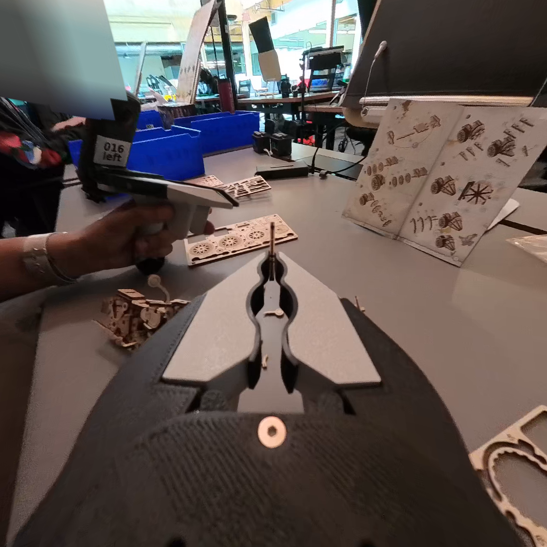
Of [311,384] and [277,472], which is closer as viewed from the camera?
[277,472]

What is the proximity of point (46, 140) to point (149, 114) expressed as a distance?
2.207ft

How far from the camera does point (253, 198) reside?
1.591ft

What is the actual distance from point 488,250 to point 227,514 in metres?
0.392

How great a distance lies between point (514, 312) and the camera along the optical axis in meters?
0.221

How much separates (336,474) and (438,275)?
291mm

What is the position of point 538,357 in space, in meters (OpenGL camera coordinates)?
(0.215, -0.068, -0.186)

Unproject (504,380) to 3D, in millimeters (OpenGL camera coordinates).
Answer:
(176, -82, -174)

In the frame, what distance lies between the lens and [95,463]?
0.158 ft

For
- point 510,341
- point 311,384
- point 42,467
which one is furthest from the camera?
point 510,341

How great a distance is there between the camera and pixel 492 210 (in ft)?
0.825

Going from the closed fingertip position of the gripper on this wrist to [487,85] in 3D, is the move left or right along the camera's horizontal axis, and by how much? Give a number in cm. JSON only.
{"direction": "right", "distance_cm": 24.1}

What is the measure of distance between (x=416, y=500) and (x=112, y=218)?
0.309 metres

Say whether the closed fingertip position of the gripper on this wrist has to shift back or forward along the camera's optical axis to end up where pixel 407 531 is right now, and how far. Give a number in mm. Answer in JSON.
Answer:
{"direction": "back", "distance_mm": 115}

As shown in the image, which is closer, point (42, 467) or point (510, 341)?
point (42, 467)

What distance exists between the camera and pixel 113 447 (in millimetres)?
51

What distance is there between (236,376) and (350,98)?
47.9 centimetres

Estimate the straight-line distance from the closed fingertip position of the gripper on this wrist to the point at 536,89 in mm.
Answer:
327

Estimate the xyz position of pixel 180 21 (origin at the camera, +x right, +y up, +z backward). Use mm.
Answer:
(-1844, 4989, -4549)

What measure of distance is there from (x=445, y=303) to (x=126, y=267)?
0.394m

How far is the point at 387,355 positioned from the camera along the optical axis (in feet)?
0.233

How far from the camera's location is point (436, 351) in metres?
0.196

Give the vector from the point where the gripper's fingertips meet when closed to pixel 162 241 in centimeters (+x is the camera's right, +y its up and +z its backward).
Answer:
(-13.5, 2.4, -12.6)

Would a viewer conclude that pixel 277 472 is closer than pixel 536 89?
Yes

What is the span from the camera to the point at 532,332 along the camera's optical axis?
0.204 m

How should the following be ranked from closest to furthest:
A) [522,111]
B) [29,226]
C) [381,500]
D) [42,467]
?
[381,500]
[42,467]
[522,111]
[29,226]

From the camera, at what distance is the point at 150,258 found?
29.6cm
